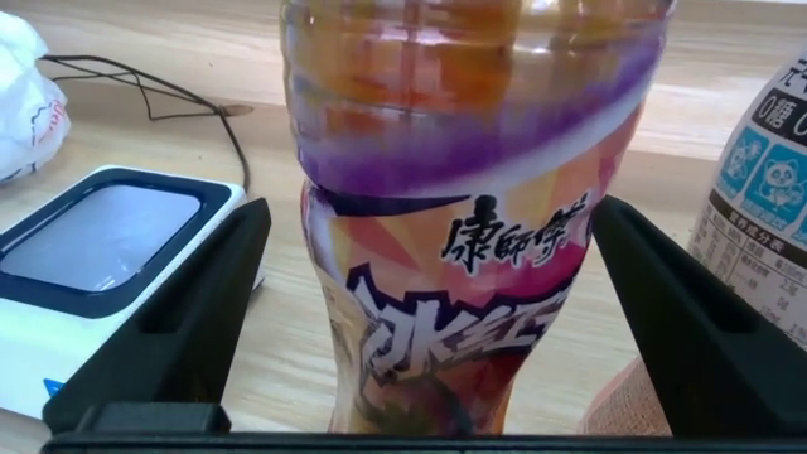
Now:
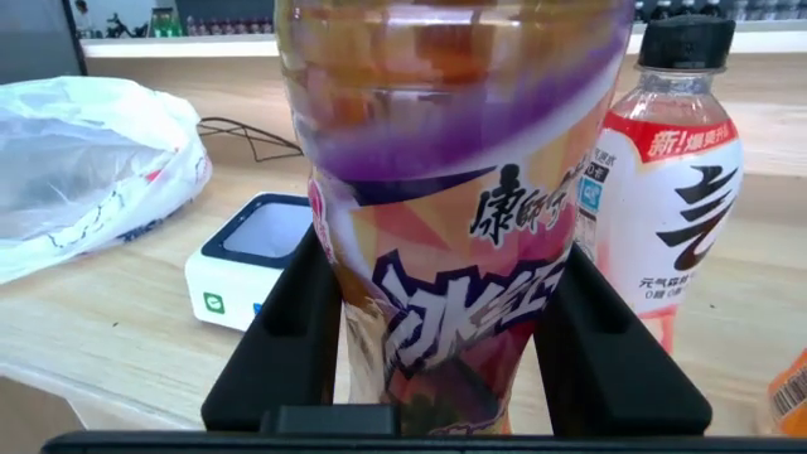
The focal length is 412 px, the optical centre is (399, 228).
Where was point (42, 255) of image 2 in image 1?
out of view
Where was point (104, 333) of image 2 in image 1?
out of view
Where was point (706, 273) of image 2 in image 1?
hidden
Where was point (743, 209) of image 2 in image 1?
hidden
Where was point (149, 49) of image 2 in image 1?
out of view
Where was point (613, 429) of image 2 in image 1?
on the gripper
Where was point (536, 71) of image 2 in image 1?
on the gripper
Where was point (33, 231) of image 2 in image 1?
out of view
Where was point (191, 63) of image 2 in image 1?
out of view
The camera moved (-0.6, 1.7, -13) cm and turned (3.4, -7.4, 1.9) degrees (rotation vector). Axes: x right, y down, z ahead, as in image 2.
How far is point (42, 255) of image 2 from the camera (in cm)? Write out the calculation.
In image 1: out of view, so can't triangulate
Depth by eye ≈ 41.1 cm
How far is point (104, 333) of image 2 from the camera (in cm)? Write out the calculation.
In image 1: out of view, so can't triangulate
Depth by eye ≈ 33.4 cm
